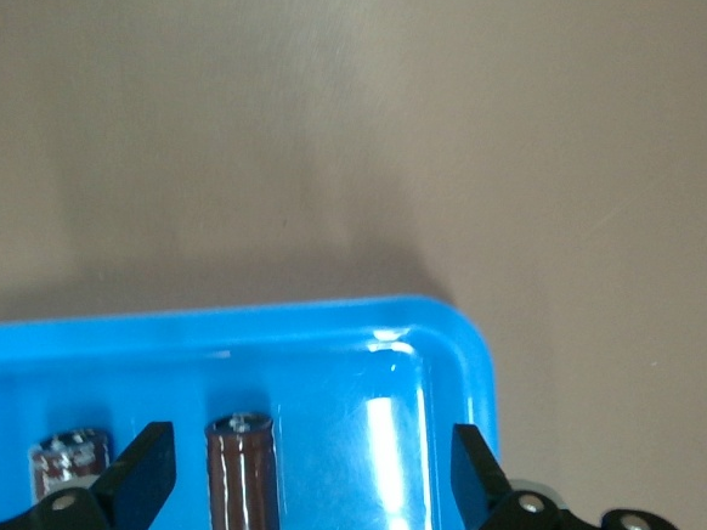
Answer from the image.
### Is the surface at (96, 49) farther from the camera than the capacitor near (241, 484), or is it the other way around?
the surface at (96, 49)

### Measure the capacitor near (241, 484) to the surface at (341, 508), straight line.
6.0 centimetres

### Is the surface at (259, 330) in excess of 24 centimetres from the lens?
no

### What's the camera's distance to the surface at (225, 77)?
22.1 centimetres

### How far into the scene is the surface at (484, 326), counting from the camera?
22.9 centimetres

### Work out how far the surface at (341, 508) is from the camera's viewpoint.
22.3 centimetres

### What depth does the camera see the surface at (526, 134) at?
23.0 centimetres

